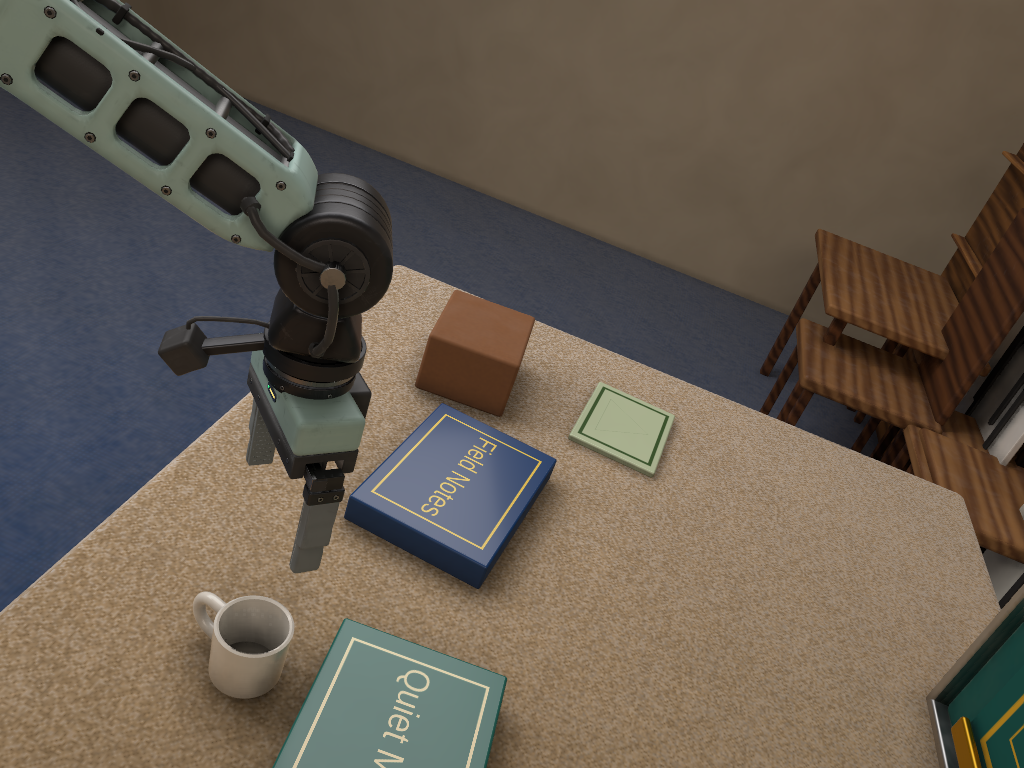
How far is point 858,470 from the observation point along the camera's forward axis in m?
1.398

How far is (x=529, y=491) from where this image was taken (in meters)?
1.037

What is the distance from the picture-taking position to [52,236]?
9.802ft

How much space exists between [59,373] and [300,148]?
2.198 meters

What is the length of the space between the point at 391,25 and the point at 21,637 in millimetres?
4139

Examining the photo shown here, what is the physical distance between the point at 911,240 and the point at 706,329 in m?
1.115

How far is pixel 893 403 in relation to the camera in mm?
2684

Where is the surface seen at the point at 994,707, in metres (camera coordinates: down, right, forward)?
(0.328, 0.489, 0.878)

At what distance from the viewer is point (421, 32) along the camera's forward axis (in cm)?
431.6

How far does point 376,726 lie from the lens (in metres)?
0.711

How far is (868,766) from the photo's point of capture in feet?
2.912

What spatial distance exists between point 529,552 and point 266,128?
24.07 inches

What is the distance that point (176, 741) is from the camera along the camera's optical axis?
0.692 meters

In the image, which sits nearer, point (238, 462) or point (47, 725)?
point (47, 725)

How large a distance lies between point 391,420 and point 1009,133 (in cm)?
378.6

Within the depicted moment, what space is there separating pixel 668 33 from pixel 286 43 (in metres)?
1.974

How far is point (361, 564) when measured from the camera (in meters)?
0.907

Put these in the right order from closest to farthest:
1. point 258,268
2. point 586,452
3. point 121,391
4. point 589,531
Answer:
point 589,531 < point 586,452 < point 121,391 < point 258,268

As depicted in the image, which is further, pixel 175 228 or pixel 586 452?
pixel 175 228

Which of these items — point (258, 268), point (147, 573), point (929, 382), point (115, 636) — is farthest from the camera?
point (258, 268)

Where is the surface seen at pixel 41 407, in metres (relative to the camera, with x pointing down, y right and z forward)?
(0.062, -1.241, 2.284)

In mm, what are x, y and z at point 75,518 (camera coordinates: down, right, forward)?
(313, -1017, 2016)

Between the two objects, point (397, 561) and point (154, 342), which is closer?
point (397, 561)
